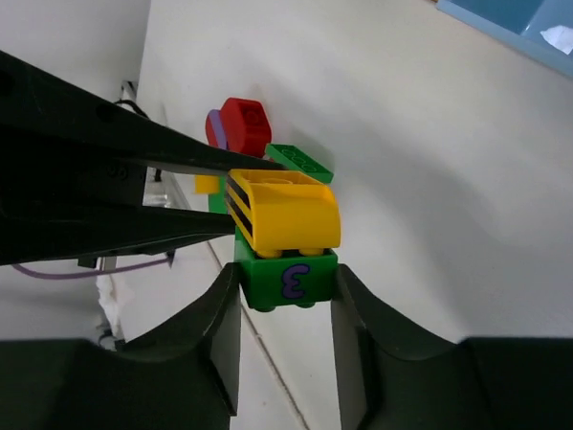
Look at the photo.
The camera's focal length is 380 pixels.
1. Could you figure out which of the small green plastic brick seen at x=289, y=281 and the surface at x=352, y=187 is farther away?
the surface at x=352, y=187
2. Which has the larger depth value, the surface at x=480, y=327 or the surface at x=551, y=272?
the surface at x=480, y=327
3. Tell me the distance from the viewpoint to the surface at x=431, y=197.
0.249 metres
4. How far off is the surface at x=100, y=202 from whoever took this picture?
0.173 metres
